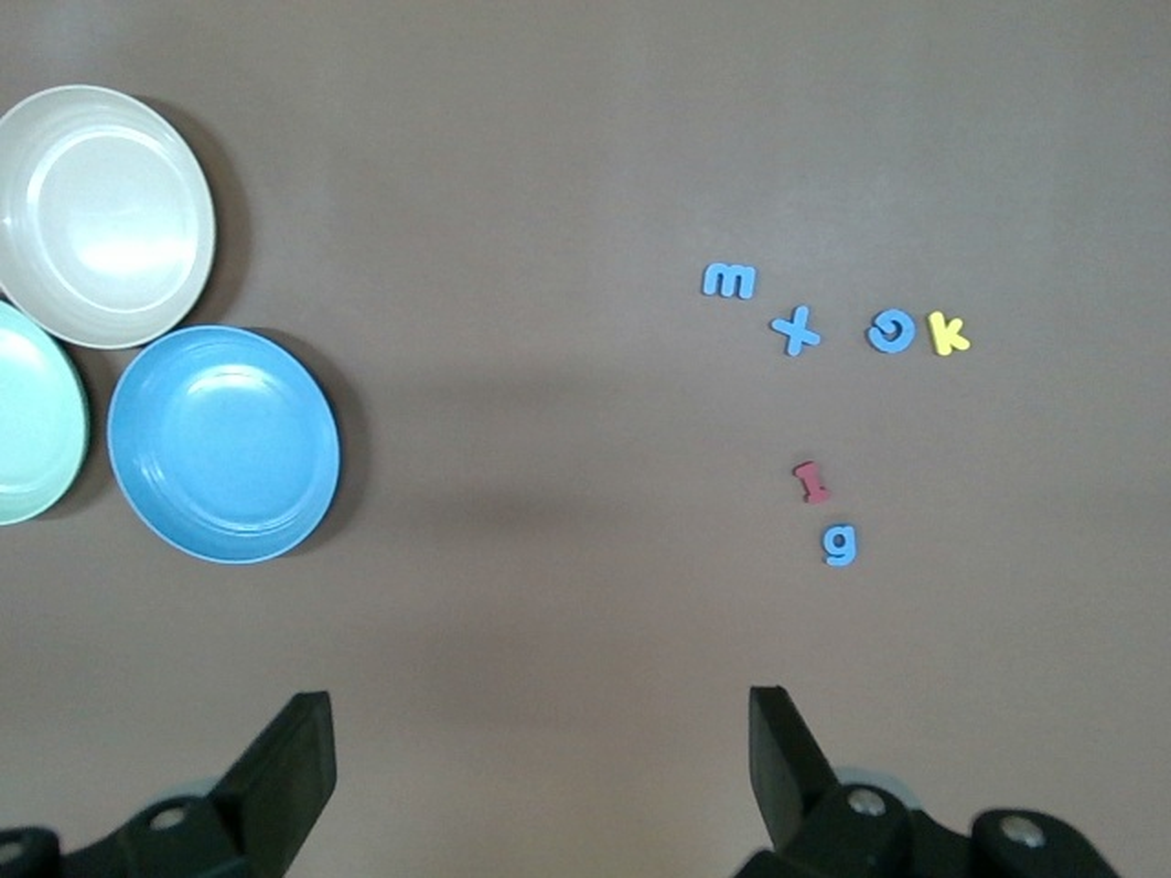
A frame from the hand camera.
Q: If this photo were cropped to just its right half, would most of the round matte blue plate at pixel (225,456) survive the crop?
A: No.
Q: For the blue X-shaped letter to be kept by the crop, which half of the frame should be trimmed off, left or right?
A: Left.
